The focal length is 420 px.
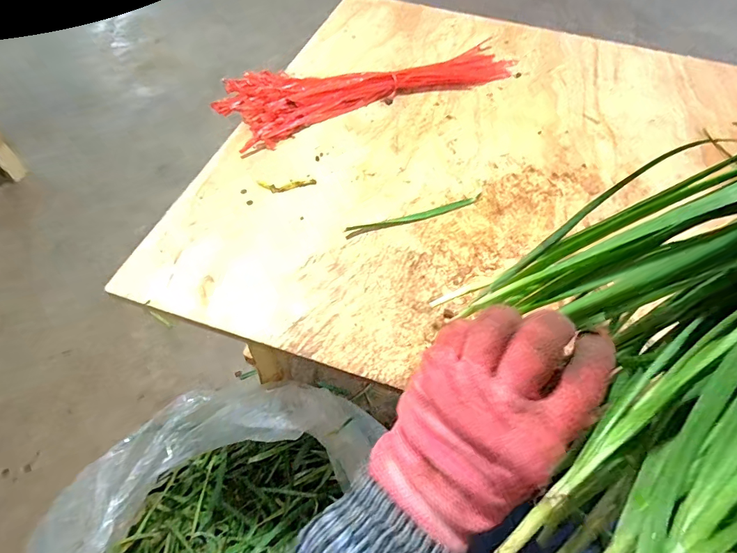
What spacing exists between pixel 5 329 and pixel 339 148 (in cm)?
84.5

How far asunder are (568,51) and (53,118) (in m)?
1.22

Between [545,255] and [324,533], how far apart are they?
21.0cm

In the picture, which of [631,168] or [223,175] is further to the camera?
[631,168]

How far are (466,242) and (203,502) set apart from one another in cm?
54.1

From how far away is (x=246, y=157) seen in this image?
17.31 inches

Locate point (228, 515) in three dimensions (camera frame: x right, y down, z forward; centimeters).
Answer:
(-20.1, 34.2, 59.8)

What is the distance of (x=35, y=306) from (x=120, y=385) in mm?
282

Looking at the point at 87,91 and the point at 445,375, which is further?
the point at 87,91

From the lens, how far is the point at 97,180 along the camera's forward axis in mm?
1125

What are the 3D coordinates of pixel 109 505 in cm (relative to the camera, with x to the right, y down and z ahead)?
(-26.7, 23.5, 42.9)

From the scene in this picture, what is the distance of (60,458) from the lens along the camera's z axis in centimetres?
71.9

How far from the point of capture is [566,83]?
555mm

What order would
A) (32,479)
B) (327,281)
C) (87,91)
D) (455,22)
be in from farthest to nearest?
(87,91) > (32,479) > (455,22) > (327,281)

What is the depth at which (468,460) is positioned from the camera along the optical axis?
200 millimetres

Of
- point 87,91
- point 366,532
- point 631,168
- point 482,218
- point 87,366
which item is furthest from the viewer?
point 87,91

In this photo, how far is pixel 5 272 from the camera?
904 mm

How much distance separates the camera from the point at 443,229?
39.9 centimetres

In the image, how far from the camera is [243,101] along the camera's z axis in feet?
1.59

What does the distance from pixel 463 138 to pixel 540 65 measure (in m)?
0.20

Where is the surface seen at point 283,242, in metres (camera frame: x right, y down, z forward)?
(-0.078, -0.032, 0.383)

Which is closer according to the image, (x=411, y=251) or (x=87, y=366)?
(x=411, y=251)

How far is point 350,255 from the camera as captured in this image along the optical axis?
376 millimetres
